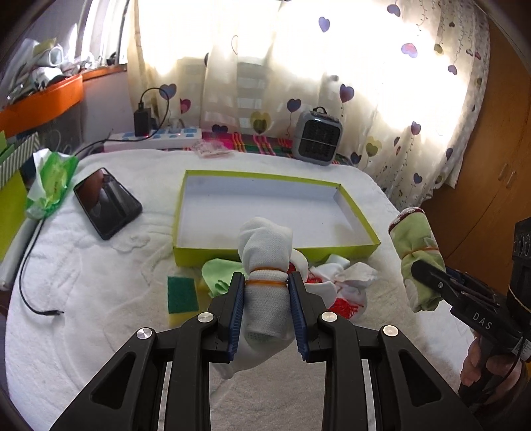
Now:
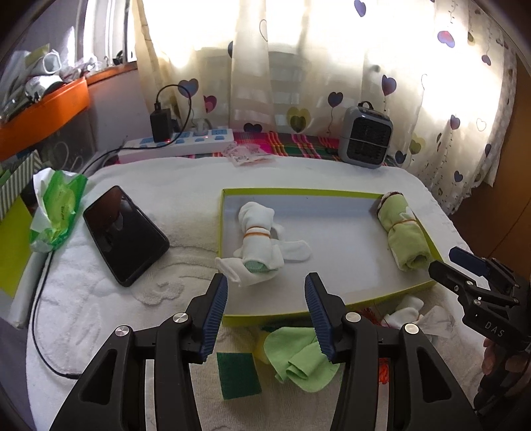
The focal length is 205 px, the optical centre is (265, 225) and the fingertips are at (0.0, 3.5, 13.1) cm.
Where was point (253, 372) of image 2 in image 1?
[193, 293]
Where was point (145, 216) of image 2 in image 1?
[125, 190]
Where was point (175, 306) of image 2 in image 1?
[142, 252]
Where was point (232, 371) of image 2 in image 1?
[178, 290]
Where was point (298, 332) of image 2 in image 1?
[230, 263]
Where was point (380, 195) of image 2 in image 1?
[318, 181]
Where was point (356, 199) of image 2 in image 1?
[297, 183]
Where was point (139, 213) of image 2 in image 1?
[121, 187]
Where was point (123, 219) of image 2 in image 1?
[107, 192]
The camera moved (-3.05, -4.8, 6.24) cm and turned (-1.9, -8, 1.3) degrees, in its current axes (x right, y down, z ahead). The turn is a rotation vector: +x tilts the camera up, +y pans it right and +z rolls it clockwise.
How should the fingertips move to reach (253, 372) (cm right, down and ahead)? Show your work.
In image 1: (193, 293)
Lens distortion: too large to triangulate
Depth by eye ≈ 11.8 cm
Right of the camera ≈ -0.8 cm
Down from the camera ≈ 10.5 cm
Offset = (right, down, depth) - fingertips = (-0.8, 10.5, 11.8) - (0.0, 3.5, 13.1) = (-0.8, 7.0, -1.3) cm
Is that point where the fingertips would close? no
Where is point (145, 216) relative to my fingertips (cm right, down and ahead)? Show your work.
In image 1: (125, 190)
Lens distortion: too large to triangulate
Depth by eye ≈ 21.7 cm
Right of the camera ≈ -14.5 cm
Down from the camera ≈ -1.0 cm
Offset = (right, down, depth) - fingertips = (-14.5, -1.0, 21.7) - (0.0, 3.5, 13.1) = (-14.5, -4.5, 8.6) cm
Is that point where the fingertips would close? no
